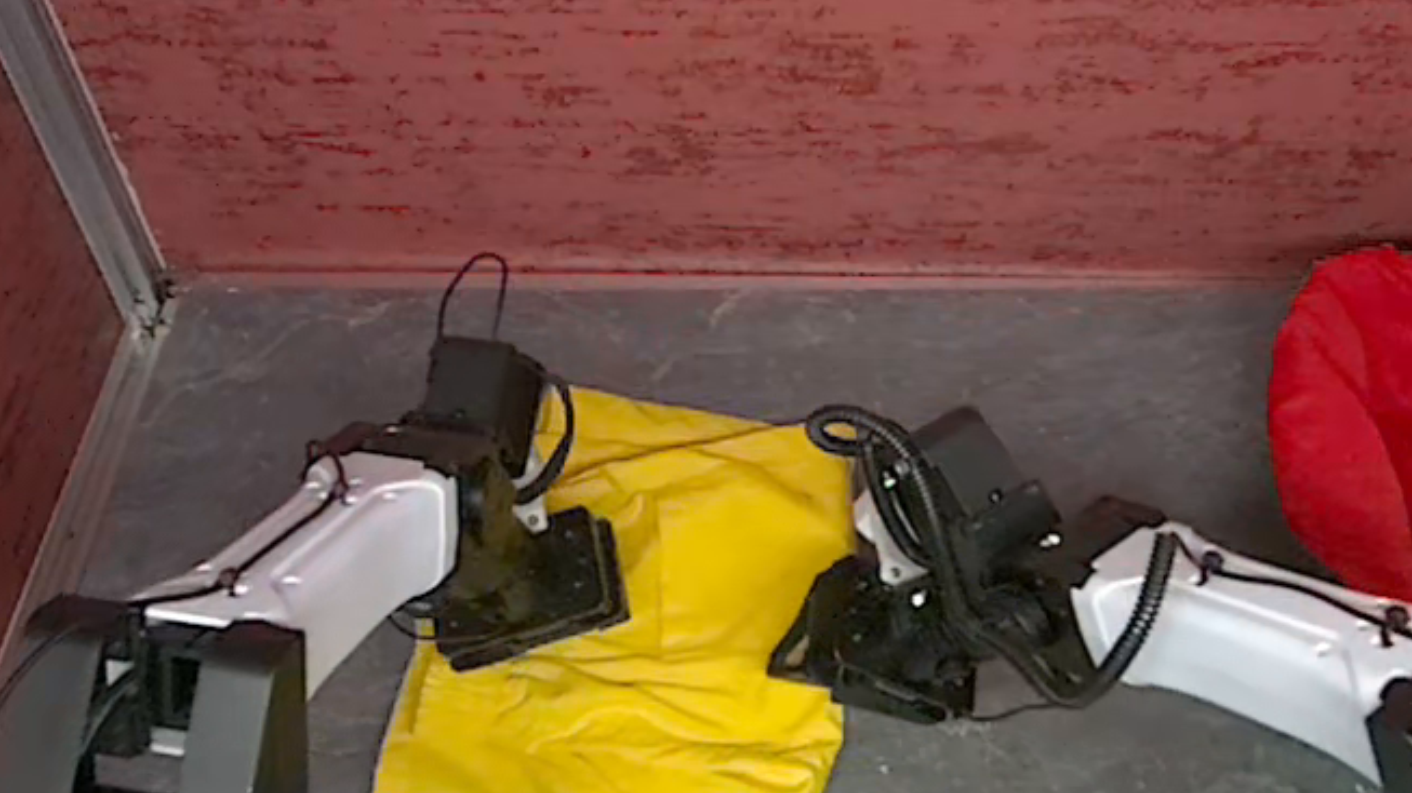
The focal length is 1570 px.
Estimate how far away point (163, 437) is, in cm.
115.2
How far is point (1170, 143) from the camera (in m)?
1.164
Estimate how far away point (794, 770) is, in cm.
94.2
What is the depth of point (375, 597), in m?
0.649
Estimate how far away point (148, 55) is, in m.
1.108
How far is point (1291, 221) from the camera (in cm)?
122.2
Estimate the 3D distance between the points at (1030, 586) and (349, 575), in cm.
30.2
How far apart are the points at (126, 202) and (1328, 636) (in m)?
0.979
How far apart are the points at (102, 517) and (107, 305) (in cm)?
21.5
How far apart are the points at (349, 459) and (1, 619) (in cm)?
54.2
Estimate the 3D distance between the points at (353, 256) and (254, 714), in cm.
79.8
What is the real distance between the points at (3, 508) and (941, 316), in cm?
68.9
